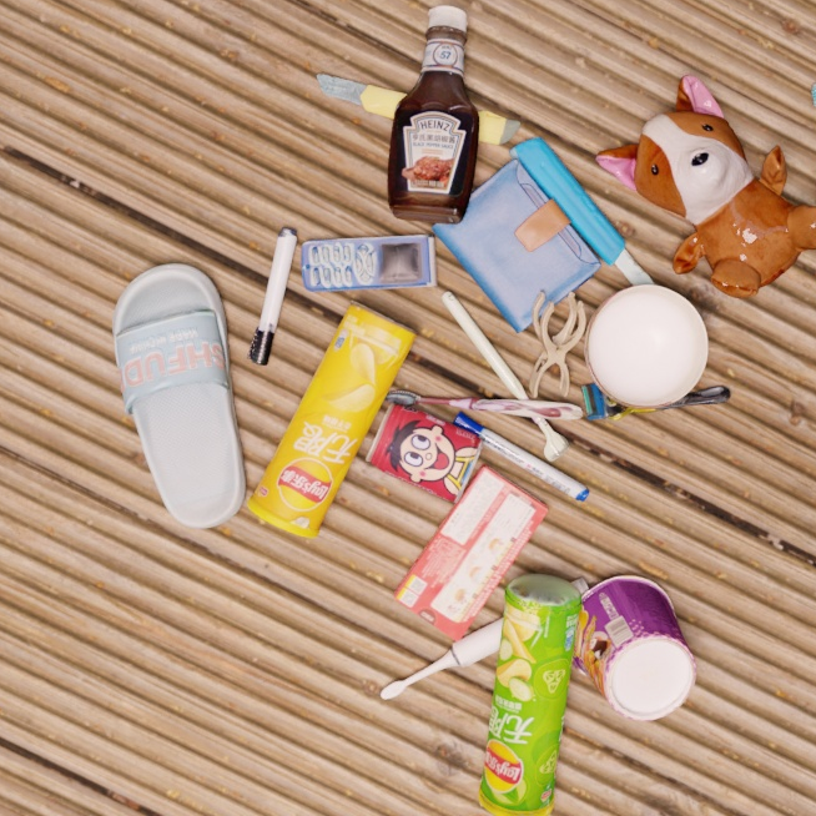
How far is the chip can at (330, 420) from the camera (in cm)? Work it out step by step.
Opposite edges: (383, 317), (276, 528)
True span across the line of sight: about 21.7 cm
Span in pixels = sqrt((383 - 276)^2 + (528 - 317)^2) = 237 px
Focal length: about 1140 px
Distance from the camera = focal length * true span / span in pixels = 1140 * 21.7 / 237 = 104.4 cm
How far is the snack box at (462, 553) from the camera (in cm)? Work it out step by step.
Opposite edges: (515, 484), (423, 619)
True span across the line of sight: about 15.4 cm
Span in pixels = sqrt((515 - 423)^2 + (619 - 484)^2) = 163 px
Distance from the camera = focal length * true span / span in pixels = 1140 * 15.4 / 163 = 107.7 cm
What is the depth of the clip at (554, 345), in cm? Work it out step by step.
Opposite edges: (572, 293), (563, 396)
True span across the line of sight: about 9.7 cm
Span in pixels = sqrt((572 - 563)^2 + (396 - 293)^2) = 103 px
Distance from the camera = focal length * true span / span in pixels = 1140 * 9.7 / 103 = 107.4 cm
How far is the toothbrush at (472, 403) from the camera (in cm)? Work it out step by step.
Opposite edges: (385, 399), (584, 411)
True span across the line of sight: about 18.7 cm
Span in pixels = sqrt((584 - 385)^2 + (411 - 399)^2) = 199 px
Distance from the camera = focal length * true span / span in pixels = 1140 * 18.7 / 199 = 107.1 cm
